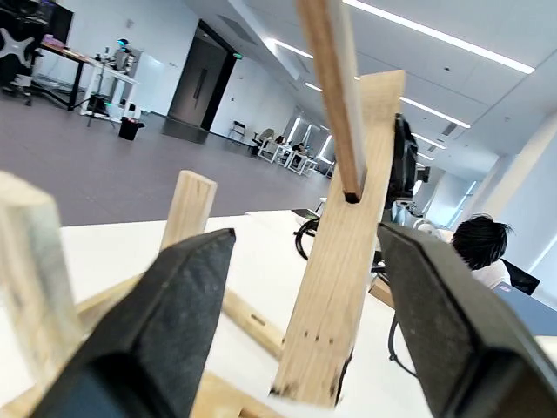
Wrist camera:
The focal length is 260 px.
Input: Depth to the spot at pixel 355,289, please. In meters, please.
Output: 0.128m.
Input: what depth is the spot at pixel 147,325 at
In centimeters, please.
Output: 5.3cm.
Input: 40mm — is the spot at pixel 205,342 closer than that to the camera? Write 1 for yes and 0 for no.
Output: 0
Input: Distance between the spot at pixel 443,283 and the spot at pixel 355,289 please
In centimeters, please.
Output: 7.1cm.
